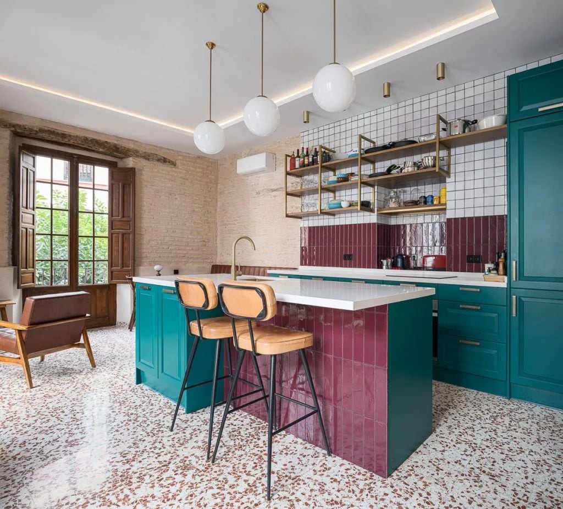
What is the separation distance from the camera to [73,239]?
18.6ft

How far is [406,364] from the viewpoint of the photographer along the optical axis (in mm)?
2059

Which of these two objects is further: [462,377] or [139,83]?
[139,83]

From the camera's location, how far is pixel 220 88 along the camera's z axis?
4.51 m

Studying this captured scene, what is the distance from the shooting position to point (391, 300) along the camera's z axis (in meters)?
1.86

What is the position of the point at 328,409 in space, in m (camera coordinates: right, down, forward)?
(0.29, 0.96, 2.18)

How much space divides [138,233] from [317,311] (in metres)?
4.88

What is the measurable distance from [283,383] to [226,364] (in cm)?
64

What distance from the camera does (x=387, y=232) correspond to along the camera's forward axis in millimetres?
4738

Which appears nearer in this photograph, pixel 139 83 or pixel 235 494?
pixel 235 494

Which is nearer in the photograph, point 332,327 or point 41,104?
point 332,327

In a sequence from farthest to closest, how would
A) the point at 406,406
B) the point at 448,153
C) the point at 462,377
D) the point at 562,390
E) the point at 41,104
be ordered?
the point at 41,104 > the point at 448,153 > the point at 462,377 > the point at 562,390 > the point at 406,406

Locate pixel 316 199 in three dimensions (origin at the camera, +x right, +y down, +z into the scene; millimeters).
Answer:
(534, -841, 5379)

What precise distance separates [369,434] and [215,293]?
1.21 m

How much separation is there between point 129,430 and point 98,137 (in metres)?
4.91

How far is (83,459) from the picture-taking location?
6.96 feet

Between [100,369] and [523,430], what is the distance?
388cm

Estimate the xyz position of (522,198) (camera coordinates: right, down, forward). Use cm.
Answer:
(203, -47, 297)

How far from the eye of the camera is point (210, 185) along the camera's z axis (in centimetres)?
721

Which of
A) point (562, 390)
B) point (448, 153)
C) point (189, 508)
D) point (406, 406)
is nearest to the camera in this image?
point (189, 508)

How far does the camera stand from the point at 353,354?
2.05 m

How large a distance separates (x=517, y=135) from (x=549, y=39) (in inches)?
35.4

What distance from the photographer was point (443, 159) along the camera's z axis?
13.0 feet
